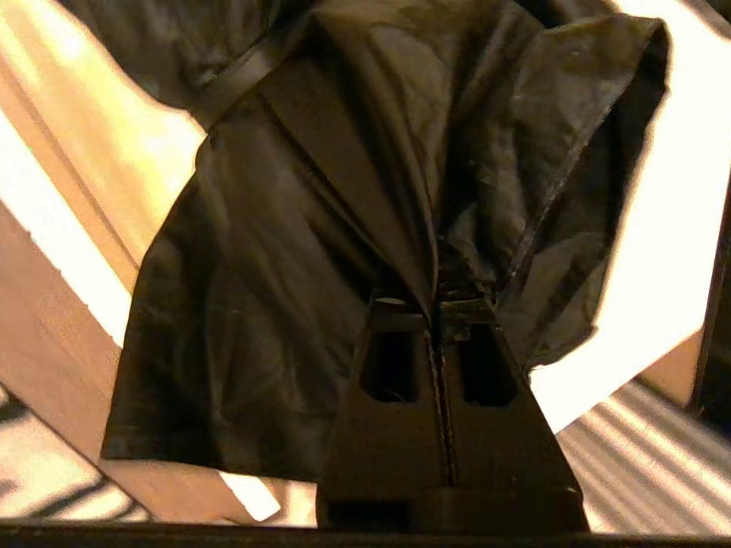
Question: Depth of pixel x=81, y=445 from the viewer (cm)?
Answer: 70

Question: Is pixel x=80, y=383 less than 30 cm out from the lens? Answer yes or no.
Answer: No.

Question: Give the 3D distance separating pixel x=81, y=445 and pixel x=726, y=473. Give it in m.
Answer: 0.87

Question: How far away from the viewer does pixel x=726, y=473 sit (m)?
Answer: 0.60

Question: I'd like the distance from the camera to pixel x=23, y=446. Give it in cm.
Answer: 66

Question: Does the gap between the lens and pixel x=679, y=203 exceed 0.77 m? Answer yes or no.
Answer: No.

